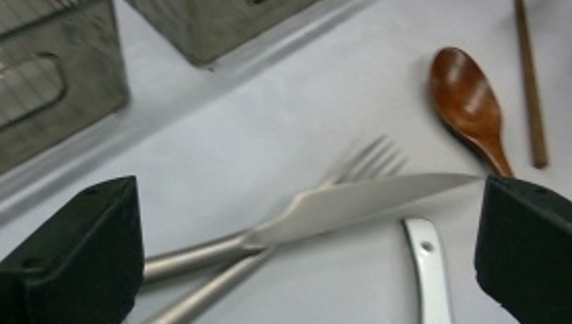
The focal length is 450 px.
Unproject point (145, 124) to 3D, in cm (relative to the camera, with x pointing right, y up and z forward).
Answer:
(-7.7, 2.0, 24.3)

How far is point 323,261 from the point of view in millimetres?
219

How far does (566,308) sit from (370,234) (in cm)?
15.6

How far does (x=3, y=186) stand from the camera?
0.699 ft

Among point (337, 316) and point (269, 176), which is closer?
point (337, 316)

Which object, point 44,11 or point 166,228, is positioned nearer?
point 166,228

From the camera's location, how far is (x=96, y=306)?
76 mm

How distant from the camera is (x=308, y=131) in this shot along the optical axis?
0.26 meters

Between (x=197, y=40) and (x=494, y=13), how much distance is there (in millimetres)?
226

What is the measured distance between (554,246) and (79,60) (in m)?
0.19

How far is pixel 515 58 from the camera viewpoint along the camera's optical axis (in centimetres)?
31.5

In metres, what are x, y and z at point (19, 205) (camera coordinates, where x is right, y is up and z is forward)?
(-0.128, -0.021, 0.210)

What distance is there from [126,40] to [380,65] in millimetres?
160

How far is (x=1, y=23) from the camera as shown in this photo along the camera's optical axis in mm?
261

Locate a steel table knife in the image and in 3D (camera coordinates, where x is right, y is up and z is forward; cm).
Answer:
(354, 207), at (3.3, -2.2, 22.0)

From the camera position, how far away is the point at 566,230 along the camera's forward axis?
75 millimetres

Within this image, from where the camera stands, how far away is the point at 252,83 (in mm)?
270

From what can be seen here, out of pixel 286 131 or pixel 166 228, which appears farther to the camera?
pixel 286 131
